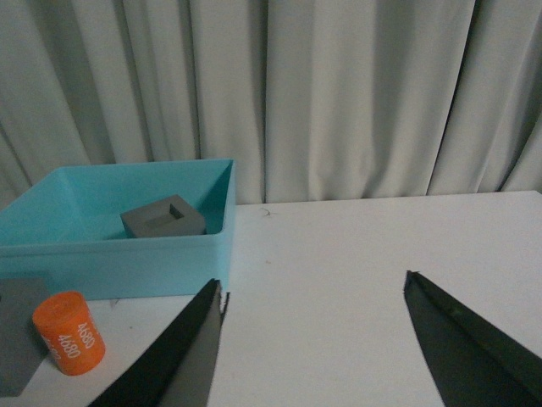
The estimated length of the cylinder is 92 mm.
